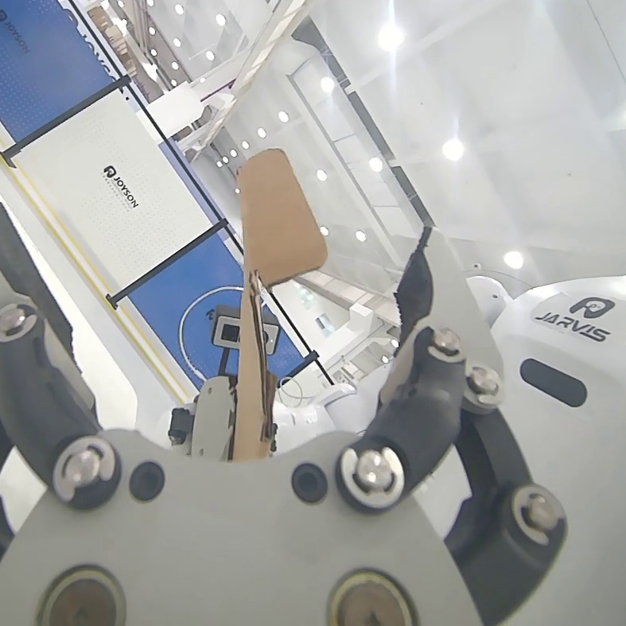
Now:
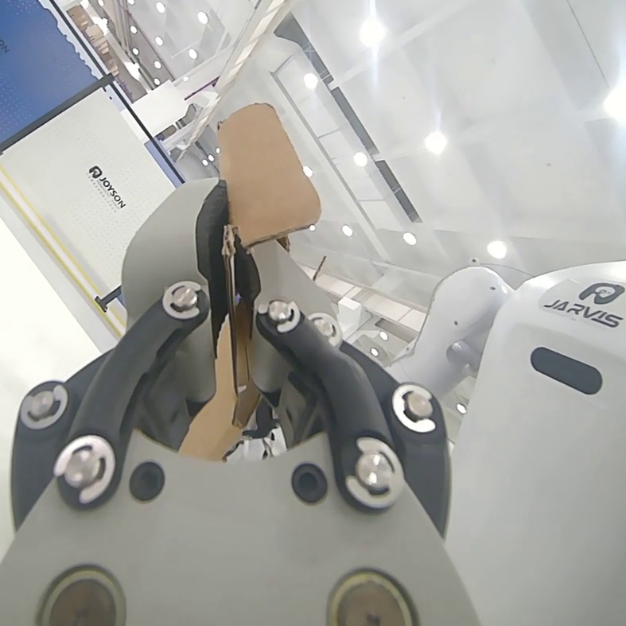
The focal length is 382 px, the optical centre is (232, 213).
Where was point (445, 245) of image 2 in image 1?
[460, 254]
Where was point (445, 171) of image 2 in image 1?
[462, 178]
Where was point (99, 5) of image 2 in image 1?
[119, 6]
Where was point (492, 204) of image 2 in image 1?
[510, 213]
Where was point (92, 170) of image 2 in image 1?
[107, 170]
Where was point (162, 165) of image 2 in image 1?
[176, 166]
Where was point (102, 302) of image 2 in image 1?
[112, 300]
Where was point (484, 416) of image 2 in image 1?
hidden
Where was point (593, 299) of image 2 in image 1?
[583, 313]
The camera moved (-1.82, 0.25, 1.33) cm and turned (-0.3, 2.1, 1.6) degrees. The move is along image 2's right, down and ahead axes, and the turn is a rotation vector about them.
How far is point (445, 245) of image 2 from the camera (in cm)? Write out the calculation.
In image 1: (460, 254)
Lens distortion: small
With the camera's turn undone = (460, 254) rotated by (0.3, -2.1, -1.6) degrees = (442, 245)
Parallax in x = 442 − 445 = -3 px, too small to triangulate
Depth ≈ 561.5 cm
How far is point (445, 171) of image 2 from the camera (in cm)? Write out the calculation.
In image 1: (462, 178)
Lens distortion: small
With the camera's turn undone = (462, 178) rotated by (0.3, -2.1, -1.6) degrees = (442, 171)
Parallax in x = 442 − 445 = -3 px, too small to triangulate
Depth ≈ 495.6 cm
